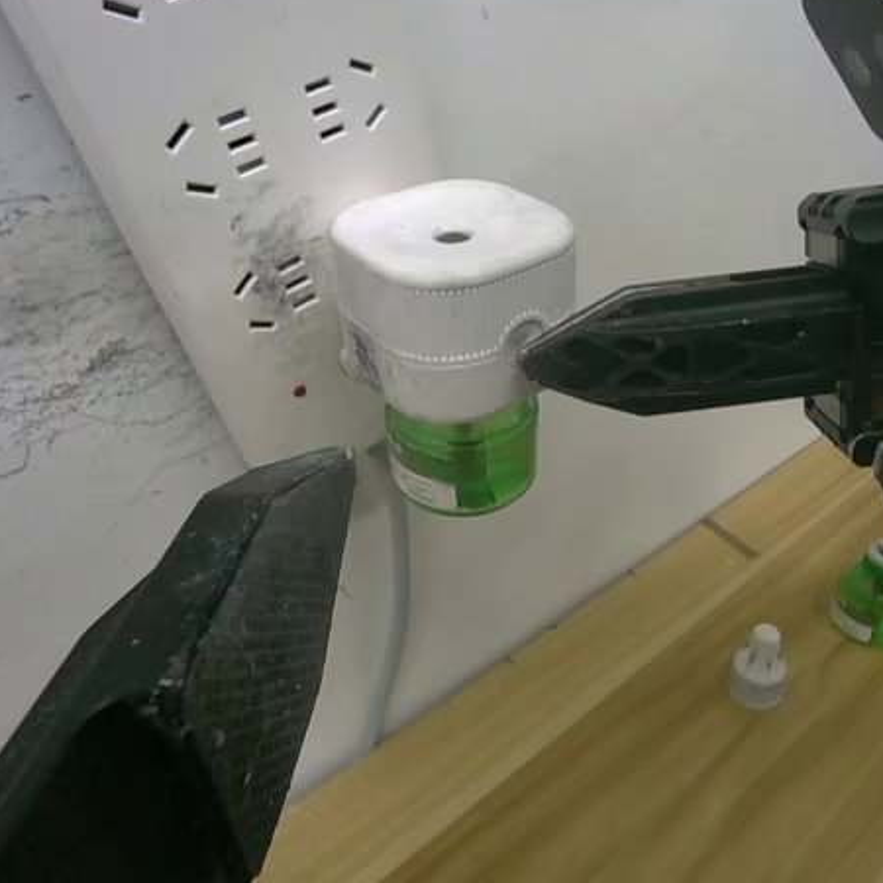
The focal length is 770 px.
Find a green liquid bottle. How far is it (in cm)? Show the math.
Location: (464, 456)
Endpoints: (393, 461), (534, 455)
Size in the image = √((534 − 393)² + (461 − 455)²) = 141 px
Actual size ≈ 3.6 cm
Distance = focal length × actual size ÷ size in the image = 770 × 3.6 ÷ 141 = 19.7 cm
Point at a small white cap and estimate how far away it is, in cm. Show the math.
Location: (758, 666)
Endpoints: (730, 667), (787, 667)
Size in the image = 787 − 730 = 57 px
Actual size ≈ 2.7 cm
Distance = focal length × actual size ÷ size in the image = 770 × 2.7 ÷ 57 = 36.5 cm
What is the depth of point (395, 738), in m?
0.352
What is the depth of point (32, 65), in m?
0.168
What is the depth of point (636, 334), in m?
0.159
